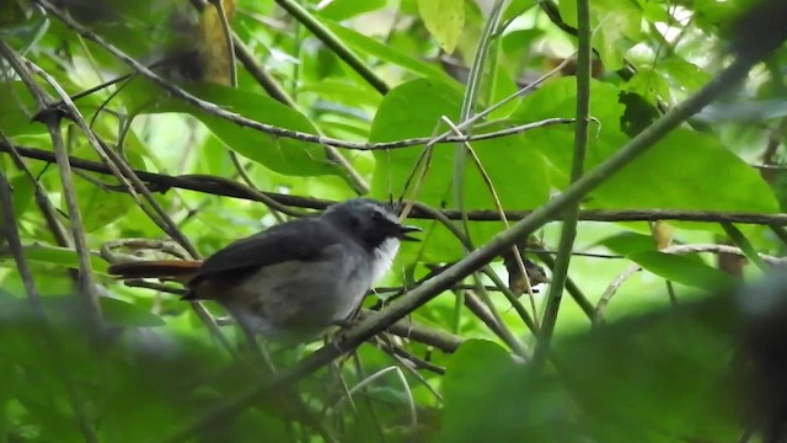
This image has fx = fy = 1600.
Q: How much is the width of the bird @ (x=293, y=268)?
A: 5.3 centimetres
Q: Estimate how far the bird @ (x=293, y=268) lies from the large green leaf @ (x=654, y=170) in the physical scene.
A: Roughly 19.5 centimetres in a straight line.
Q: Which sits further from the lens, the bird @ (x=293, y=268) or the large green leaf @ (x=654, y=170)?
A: Farther: the bird
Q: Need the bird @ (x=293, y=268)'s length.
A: I'd say 14.4 centimetres.
